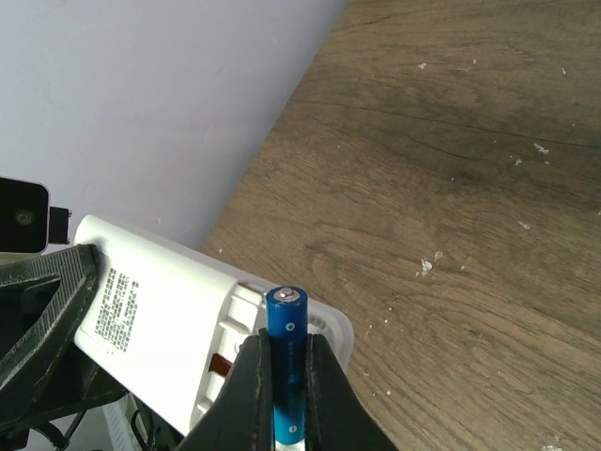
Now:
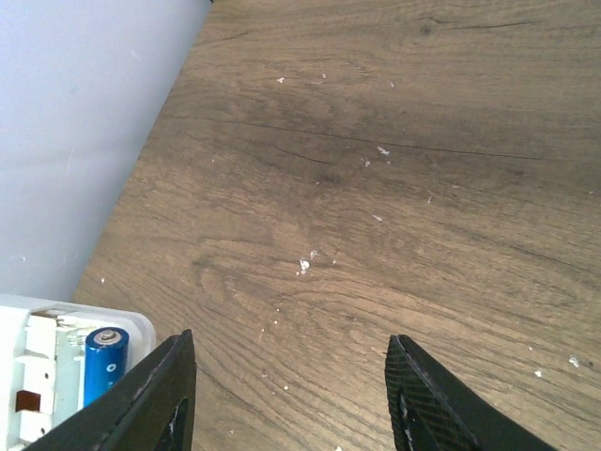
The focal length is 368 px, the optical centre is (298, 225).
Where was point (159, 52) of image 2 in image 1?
[297, 38]
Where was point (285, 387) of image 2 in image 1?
[388, 392]
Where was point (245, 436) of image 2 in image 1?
hidden
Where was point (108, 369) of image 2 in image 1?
moved
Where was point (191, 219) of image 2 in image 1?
[309, 203]
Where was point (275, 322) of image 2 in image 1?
[385, 321]
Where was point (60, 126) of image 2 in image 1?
[203, 104]
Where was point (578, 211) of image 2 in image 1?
out of view
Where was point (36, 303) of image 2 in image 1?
moved
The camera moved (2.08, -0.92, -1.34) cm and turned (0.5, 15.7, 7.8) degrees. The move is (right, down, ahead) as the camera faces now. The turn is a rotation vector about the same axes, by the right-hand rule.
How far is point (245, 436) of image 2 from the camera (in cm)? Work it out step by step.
Match in image 1: hidden, so can't triangulate
Estimated depth ≈ 34.5 cm
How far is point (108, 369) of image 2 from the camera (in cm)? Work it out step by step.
Match in image 1: it moved, so can't triangulate
Estimated depth ≈ 9.4 cm
